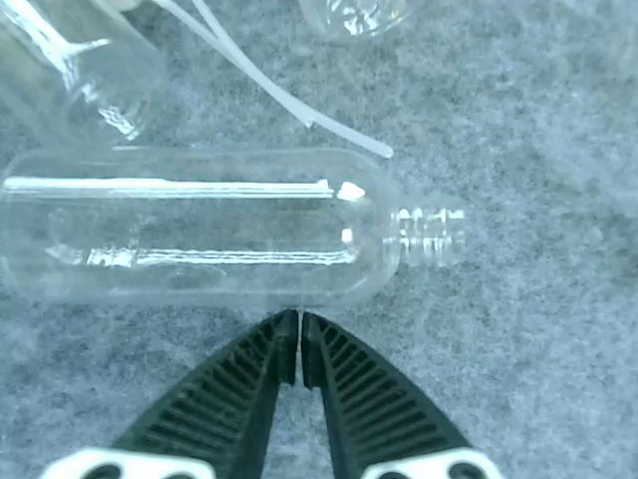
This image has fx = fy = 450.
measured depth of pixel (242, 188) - 14 centimeters
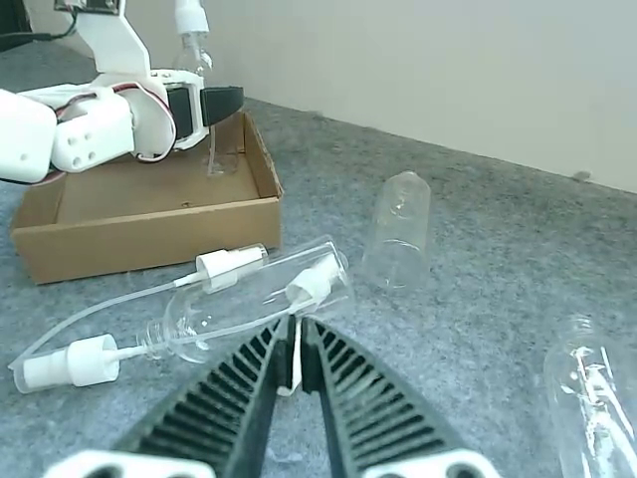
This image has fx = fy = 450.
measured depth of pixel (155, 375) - 23 centimeters
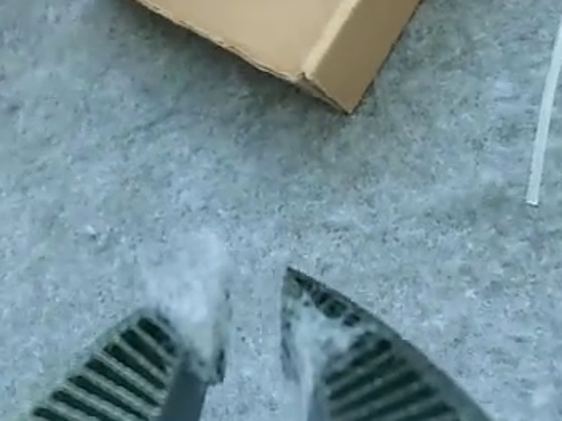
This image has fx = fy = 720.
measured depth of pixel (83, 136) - 29 centimeters
